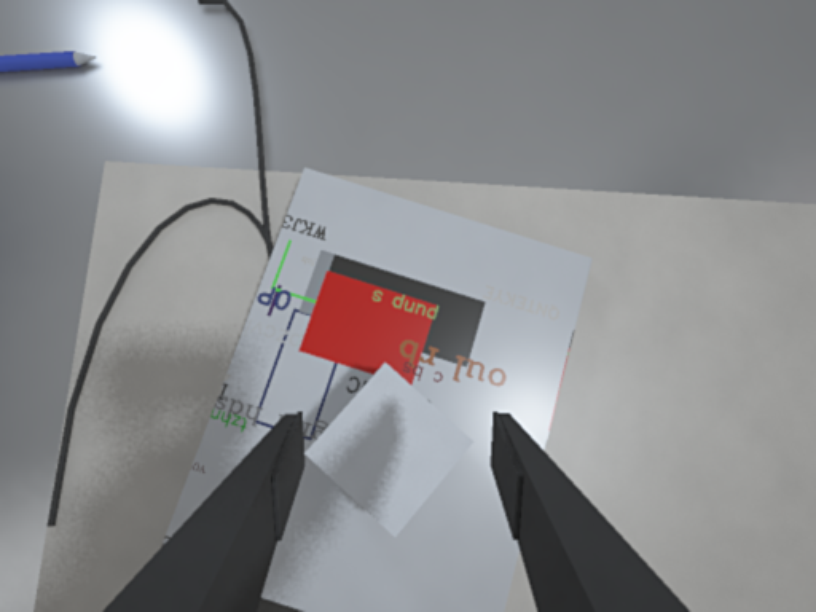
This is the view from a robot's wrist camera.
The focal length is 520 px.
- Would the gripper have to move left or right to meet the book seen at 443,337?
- right
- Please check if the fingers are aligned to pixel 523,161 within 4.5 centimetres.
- no
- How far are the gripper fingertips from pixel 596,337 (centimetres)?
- approximately 18.9 centimetres
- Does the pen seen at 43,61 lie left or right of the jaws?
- left
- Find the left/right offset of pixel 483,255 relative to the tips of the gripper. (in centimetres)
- right by 4.6 centimetres
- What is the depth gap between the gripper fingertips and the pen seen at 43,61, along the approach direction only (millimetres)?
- approximately 204 millimetres
